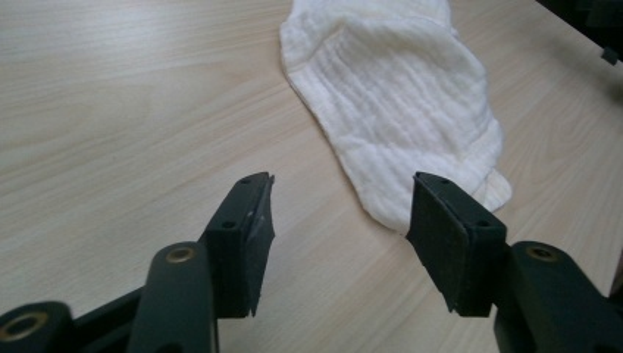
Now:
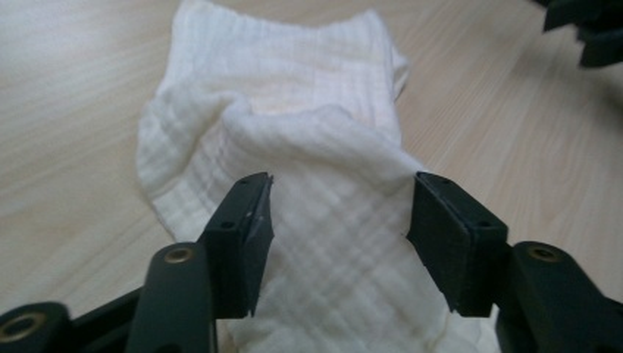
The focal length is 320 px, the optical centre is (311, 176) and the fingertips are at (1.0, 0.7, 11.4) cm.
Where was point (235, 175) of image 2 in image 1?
[349, 60]
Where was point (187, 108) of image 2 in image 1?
[322, 17]
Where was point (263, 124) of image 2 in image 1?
[375, 22]
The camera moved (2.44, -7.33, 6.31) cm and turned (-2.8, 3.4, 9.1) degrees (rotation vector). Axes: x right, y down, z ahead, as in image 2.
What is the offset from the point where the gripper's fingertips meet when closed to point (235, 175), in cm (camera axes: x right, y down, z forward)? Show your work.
Same point in image 1: (349, 60)
Lens distortion: small
With the camera's turn undone = (349, 60) rotated by (2.8, -3.4, -9.1) degrees = (310, 39)
Disparity in y = 39 - 175 = -136 px
Pixels from centre = 39 - 176 = -137 px
Depth = (focal length * move down - pixels from centre * move ahead) / disparity = (320 * (-7.33) - (-137) * 6.31) / (-136) = (-2345.6 - (-864.47)) / (-136) = -1481.13 / (-136) = 10.9 cm
Right of the camera = (x - centre x) * depth / focal length = (235 - 311) * 10.9 / 320 = -2.6 cm
Down from the camera = (y - centre y) * depth / focal length = (175 - 176) * 10.9 / 320 = 0.0 cm
From the fingertips = (right, down, depth) - fingertips = (-2.6, 0.0, 10.9) - (1.0, 0.7, 11.4) = (-3.6, -0.7, -0.5) cm
Between the fingers? maybe
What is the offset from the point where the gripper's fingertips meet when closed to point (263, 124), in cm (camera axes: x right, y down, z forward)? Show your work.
Same point in image 1: (375, 22)
Lens distortion: small
With the camera's turn undone = (375, 22) rotated by (2.8, -3.4, -9.1) degrees = (330, -3)
Disparity in y = -3 - 124 = -127 px
Pixels from centre = -3 - 176 = -179 px
Depth = (focal length * move down - pixels from centre * move ahead) / disparity = (320 * (-7.33) - (-179) * 6.31) / (-127) = (-2345.6 - (-1129.49)) / (-127) = -1216.11 / (-127) = 9.6 cm
Right of the camera = (x - centre x) * depth / focal length = (263 - 311) * 9.6 / 320 = -1.4 cm
Down from the camera = (y - centre y) * depth / focal length = (124 - 176) * 9.6 / 320 = -1.6 cm
From the fingertips = (right, down, depth) - fingertips = (-1.4, -1.6, 9.6) - (1.0, 0.7, 11.4) = (-2.4, -2.3, -1.8) cm
Between the fingers? no
